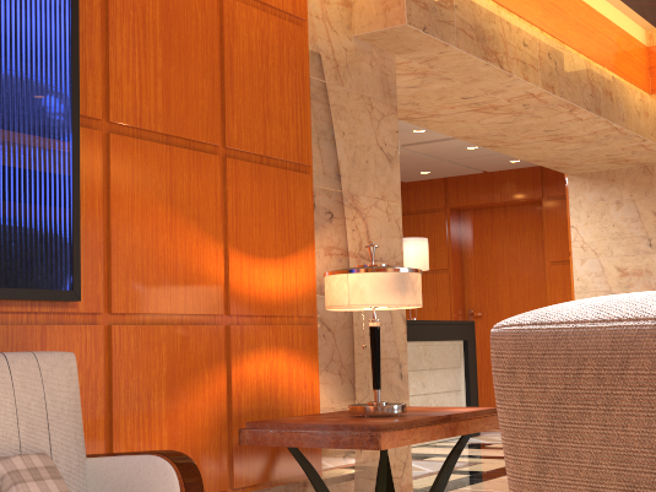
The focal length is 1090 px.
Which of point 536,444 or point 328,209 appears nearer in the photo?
point 536,444

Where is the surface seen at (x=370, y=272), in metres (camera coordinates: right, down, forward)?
(0.19, 0.12, 4.87)

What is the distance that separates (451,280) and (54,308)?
10.4 m

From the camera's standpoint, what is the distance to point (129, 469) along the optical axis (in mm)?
3706

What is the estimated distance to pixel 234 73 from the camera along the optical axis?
5272 millimetres

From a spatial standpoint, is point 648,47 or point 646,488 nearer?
point 646,488

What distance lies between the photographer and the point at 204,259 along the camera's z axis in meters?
4.96

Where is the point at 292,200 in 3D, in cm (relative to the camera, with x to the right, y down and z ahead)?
(-19, -24, 562)

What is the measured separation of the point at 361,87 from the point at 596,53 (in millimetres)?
4481

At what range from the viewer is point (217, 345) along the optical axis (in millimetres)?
5000

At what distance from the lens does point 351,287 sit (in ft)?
16.0

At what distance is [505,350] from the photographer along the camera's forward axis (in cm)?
91

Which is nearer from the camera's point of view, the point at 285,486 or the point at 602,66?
the point at 285,486

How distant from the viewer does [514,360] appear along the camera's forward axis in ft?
2.96

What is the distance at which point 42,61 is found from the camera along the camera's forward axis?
4.12 metres

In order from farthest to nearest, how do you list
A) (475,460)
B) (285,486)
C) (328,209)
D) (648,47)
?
(648,47) → (475,460) → (328,209) → (285,486)

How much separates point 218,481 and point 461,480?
117 inches

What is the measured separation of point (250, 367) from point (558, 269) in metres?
8.82

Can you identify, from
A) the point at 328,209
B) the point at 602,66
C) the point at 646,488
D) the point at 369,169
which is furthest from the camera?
the point at 602,66

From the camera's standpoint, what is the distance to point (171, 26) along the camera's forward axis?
4.88m

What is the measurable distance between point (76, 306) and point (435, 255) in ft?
34.0

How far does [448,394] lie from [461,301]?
152 inches

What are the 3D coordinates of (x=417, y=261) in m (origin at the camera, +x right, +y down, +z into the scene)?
(0.87, 0.15, 10.68)
